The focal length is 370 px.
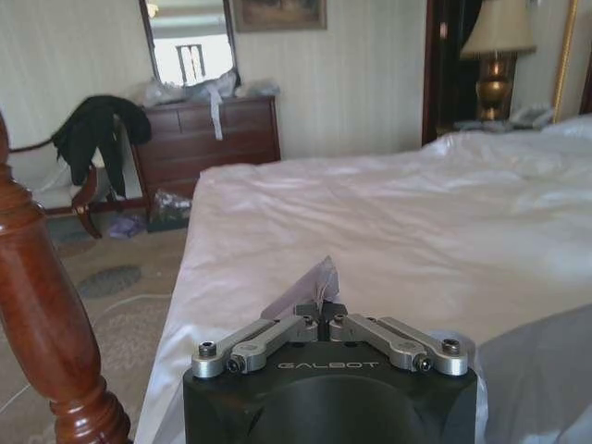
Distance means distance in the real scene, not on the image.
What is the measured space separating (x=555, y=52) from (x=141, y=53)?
3025 millimetres

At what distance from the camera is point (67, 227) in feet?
9.876

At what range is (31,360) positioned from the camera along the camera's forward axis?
497 mm

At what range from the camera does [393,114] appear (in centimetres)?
368.2

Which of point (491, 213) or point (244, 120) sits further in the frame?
point (244, 120)

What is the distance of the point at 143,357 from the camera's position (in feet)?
4.732

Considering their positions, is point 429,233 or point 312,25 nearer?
point 429,233

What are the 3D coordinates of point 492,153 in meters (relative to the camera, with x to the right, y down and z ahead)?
(0.746, -0.282, 1.387)

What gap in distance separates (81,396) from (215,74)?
3.097 m

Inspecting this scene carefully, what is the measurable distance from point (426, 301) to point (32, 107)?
360.8 centimetres

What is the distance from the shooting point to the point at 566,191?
947mm

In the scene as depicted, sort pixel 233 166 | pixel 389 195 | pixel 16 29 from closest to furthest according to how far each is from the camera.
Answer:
1. pixel 389 195
2. pixel 233 166
3. pixel 16 29

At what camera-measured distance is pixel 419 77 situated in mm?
3606

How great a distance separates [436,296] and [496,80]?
91.47 inches

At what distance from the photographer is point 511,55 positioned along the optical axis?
234.5 cm

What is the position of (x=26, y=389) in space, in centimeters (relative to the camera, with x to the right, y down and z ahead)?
(-99.4, 59.8, 132.1)

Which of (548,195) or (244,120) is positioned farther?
(244,120)

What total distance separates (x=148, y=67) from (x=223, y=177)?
2239mm

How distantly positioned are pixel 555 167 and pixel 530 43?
1544 millimetres

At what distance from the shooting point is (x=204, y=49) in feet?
10.139

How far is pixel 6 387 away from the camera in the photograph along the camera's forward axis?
1.347 meters

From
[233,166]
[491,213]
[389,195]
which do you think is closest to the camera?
[491,213]

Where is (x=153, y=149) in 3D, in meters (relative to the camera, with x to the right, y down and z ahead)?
(-1.146, -0.612, 2.875)
